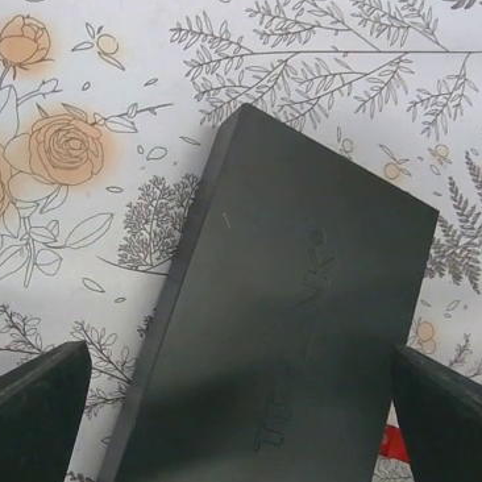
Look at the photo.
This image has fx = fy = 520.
Operator: What is the depth gap between the gripper fingertips and the red plug located at (391,448), along the approach direction only? Roughly is fine.
Robot: 1 cm along the approach axis.
Operator: lateral delta fingertips to the red plug located at (391,448)
Roughly is fine.
Robot: Close to 6 cm right.
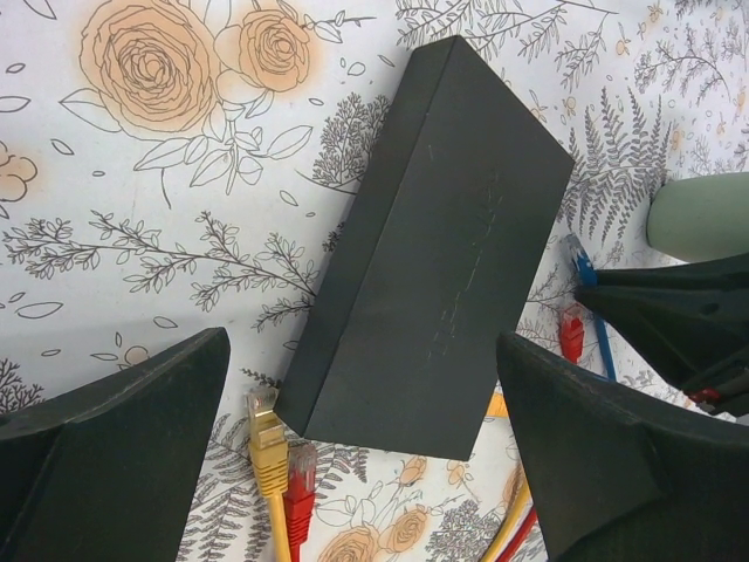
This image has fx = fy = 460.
Operator: What is the depth gap between the gripper fingertips and the box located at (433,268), along the approach direction only? Roughly is fine.
Robot: 4 cm along the approach axis.
Operator: lateral delta fingertips to the yellow plug located at (269,447)
Roughly is fine.
Robot: Close to 4 cm left.
